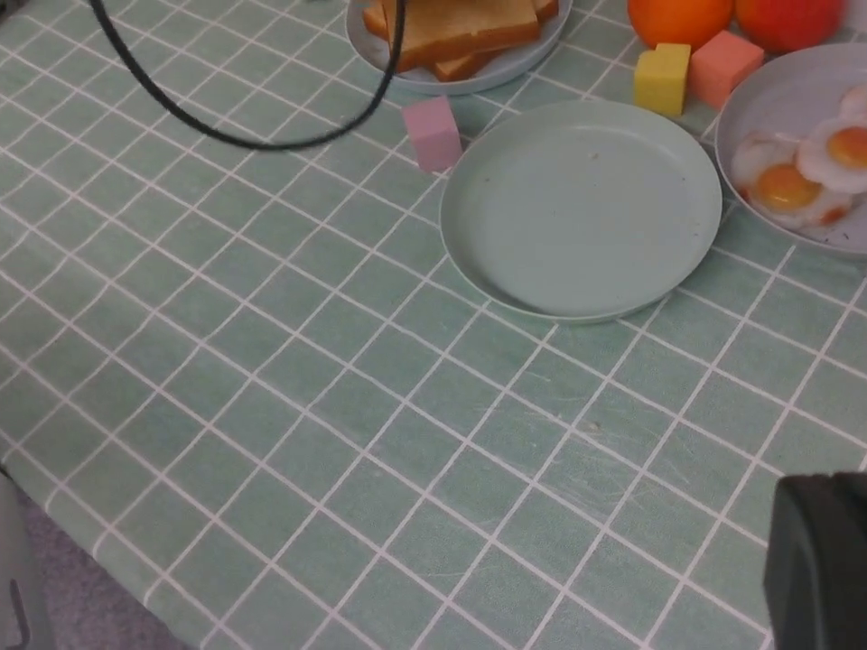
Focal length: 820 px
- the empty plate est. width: 7.4 in
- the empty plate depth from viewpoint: 22.1 in
